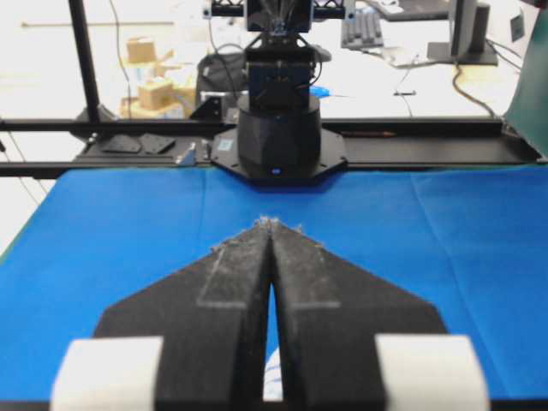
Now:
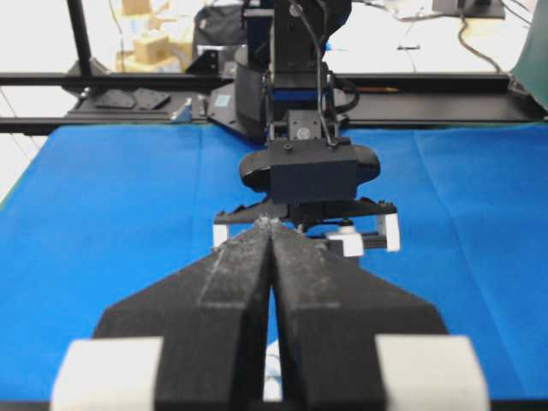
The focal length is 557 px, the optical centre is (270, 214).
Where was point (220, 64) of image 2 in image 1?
[223, 110]
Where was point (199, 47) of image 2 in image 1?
[202, 94]
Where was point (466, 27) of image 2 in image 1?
[460, 74]
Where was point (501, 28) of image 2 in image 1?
[494, 74]
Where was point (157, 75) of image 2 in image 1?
[162, 121]
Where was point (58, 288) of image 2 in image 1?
[65, 326]
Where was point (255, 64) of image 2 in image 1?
[256, 110]
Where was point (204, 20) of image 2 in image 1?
[207, 68]
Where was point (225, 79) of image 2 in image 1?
[228, 124]
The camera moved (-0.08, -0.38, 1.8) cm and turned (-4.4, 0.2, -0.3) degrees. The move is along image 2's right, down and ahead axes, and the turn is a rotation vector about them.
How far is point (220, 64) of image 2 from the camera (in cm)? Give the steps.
Same point in image 1: (223, 110)
Lens distortion: small
Corrected for the turn = (223, 110) rotated by (4.4, -0.2, 0.3) degrees = (221, 65)
Parallax in x = 221 - 220 = 1 px, too small to triangulate
Depth: about 92.4 cm
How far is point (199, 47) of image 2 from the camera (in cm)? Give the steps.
Same point in image 1: (202, 94)
Lens distortion: small
Corrected for the turn = (202, 94) rotated by (4.4, -0.2, 0.3) degrees = (199, 48)
Parallax in y = 48 - 47 = 1 px, too small to triangulate
Depth: about 271.6 cm
